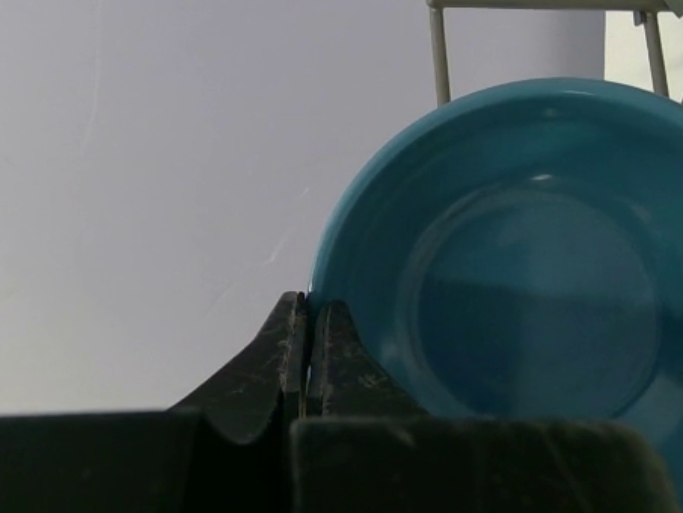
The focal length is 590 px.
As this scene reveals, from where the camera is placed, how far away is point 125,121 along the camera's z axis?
0.36 m

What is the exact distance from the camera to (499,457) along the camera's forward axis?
3.3 cm

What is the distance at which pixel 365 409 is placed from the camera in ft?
0.26

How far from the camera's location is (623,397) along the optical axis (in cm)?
16.9

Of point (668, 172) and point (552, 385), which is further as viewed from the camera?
point (552, 385)

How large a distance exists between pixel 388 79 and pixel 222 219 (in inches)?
5.46

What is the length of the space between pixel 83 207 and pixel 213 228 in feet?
0.26

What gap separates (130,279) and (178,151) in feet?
0.28

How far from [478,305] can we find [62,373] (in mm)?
309

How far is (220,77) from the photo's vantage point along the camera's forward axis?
0.36m

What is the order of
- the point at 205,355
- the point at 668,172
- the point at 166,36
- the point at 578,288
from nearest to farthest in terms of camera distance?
the point at 668,172 → the point at 578,288 → the point at 166,36 → the point at 205,355

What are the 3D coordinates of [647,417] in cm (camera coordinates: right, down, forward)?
(8.6, 4.5, 16.5)

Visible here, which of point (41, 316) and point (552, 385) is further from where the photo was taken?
point (41, 316)

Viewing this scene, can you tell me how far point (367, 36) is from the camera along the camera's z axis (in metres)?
0.37

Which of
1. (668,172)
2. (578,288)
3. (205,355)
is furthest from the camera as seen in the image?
(205,355)

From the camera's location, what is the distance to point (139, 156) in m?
0.36

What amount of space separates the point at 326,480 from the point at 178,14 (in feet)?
1.20

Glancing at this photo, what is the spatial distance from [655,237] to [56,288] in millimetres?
338

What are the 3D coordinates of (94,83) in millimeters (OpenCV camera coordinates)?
(-148, -104, 350)

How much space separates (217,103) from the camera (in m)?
0.36

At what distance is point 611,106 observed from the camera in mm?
136

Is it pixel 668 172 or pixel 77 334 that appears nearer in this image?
pixel 668 172

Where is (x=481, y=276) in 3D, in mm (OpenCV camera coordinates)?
(41, 6, 171)
